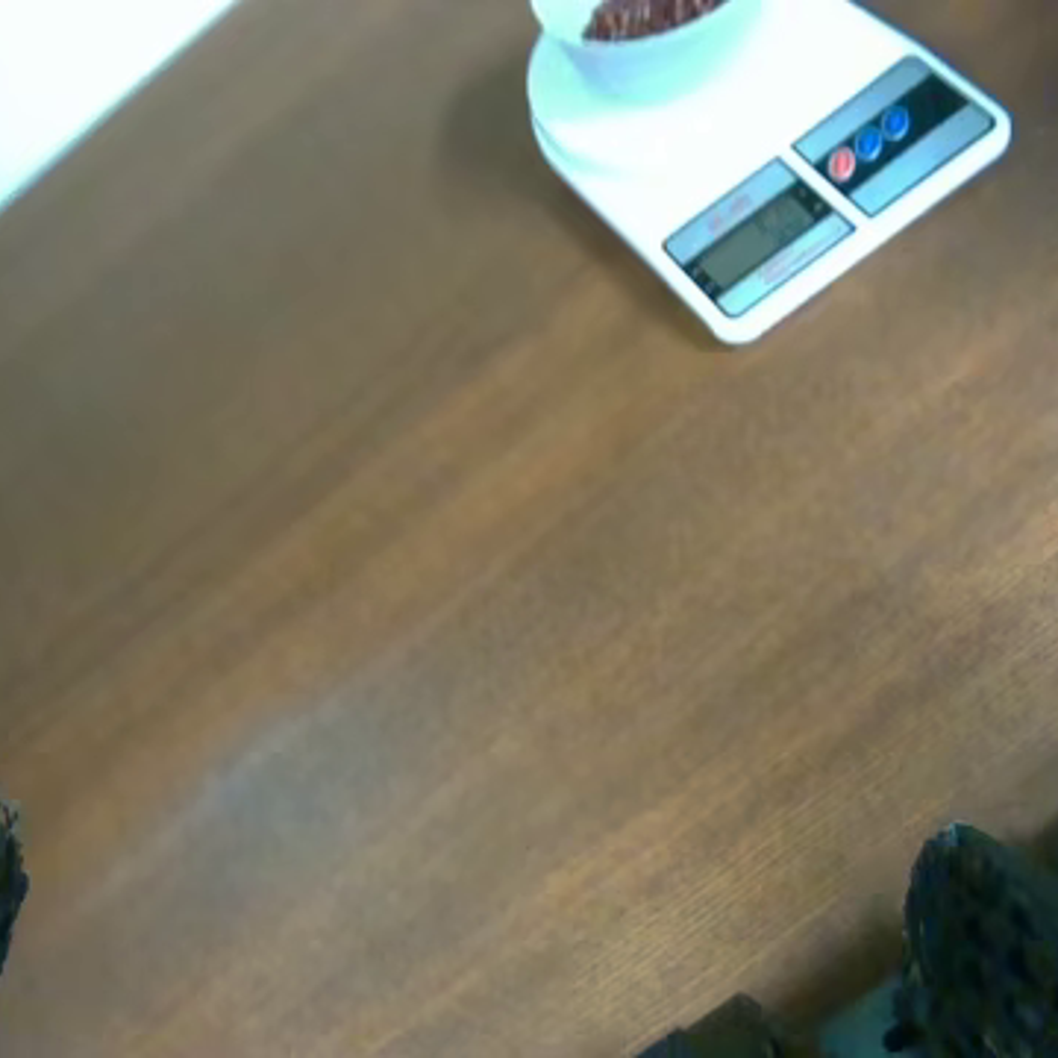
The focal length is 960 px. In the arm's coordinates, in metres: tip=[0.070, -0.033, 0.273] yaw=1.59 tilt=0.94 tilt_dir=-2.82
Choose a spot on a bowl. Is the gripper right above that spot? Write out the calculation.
Bowl: pixel (650, 69)
Spot straight below the gripper: (779, 933)
Error right in the picture: about -0.007 m
Error up in the picture: about 0.353 m
Picture right, in the arm's axes = (cos(yaw), sin(yaw)) = (cos(1.59), sin(1.59)) = (-0.019, 1.000)
Picture up, in the arm's axes = (-sin(yaw), cos(yaw)) = (-1.000, -0.019)
Move = error right * picture right + error up * picture up = -0.007 * (-0.019, 1.000) + 0.353 * (-1.000, -0.019) = (-0.353, -0.014) m
Goal = tip + move = (0.070, -0.033) + (-0.353, -0.014) = (-0.283, -0.047) m
Length of the move = sqrt((-0.353)^2 + (-0.014)^2) = 0.353 m
Lined up (within 0.02 m)? 0.353 >= 0.02, so no
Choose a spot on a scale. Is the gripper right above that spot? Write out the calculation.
Scale: pixel (756, 177)
Spot straight below the gripper: (779, 933)
Error right in the picture: about 0.029 m (measured parallel to the ground, though from here the point appears left of the landing spot)
Error up in the picture: about 0.319 m
Picture right, in the arm's axes = (cos(yaw), sin(yaw)) = (cos(1.59), sin(1.59)) = (-0.019, 1.000)
Picture up, in the arm's axes = (-sin(yaw), cos(yaw)) = (-1.000, -0.019)
Move = error right * picture right + error up * picture up = 0.029 * (-0.019, 1.000) + 0.319 * (-1.000, -0.019) = (-0.320, 0.023) m
Goal = tip + move = (0.070, -0.033) + (-0.320, 0.023) = (-0.250, -0.010) m
Length of the move = sqrt((-0.320)^2 + 0.023^2) = 0.321 m
Lined up (within 0.02 m)? 0.321 >= 0.02, so no
